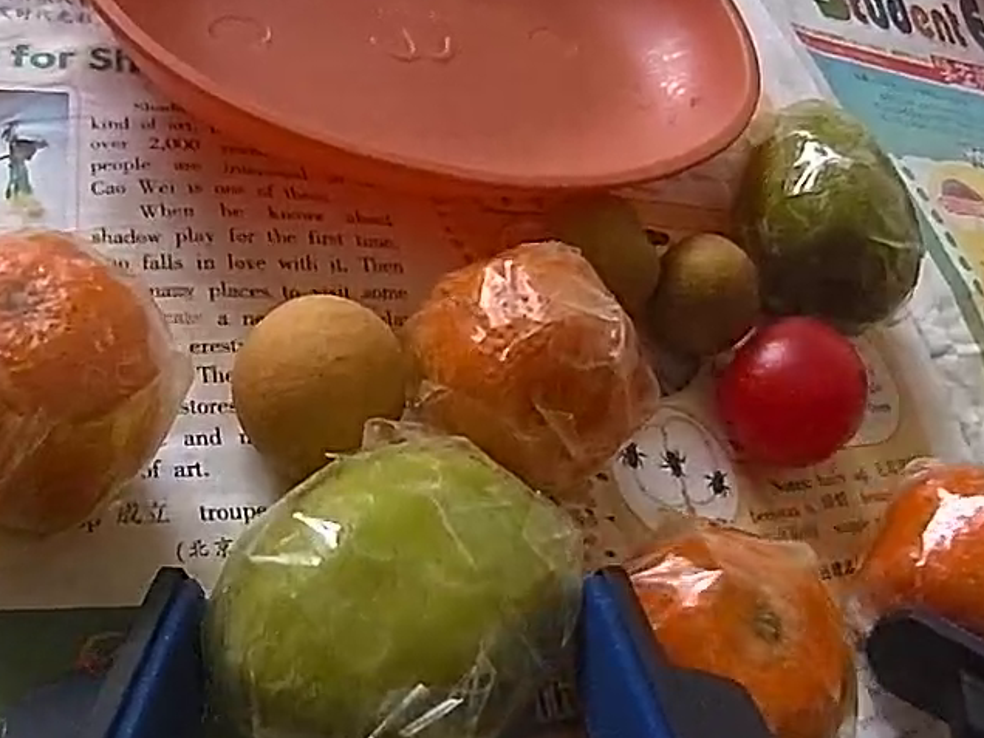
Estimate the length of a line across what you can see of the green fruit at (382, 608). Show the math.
Actual size ≈ 3.8 cm
Edge pixels: (270, 508), (511, 722)
Size in the image = √((511 − 270)² + (722 − 508)²) = 322 px
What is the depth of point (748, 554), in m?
0.129
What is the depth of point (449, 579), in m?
0.104
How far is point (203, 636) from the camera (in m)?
0.110
